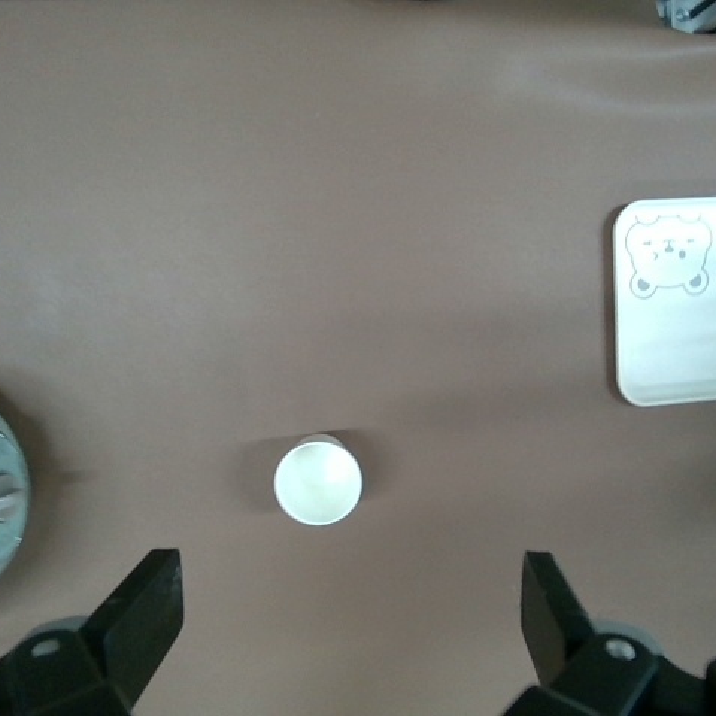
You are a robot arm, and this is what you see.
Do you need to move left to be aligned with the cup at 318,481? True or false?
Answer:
true
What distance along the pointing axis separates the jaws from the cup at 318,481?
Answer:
37.0cm from the fingertips.
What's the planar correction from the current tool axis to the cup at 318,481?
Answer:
Move 5.5cm left and 7.9cm down.
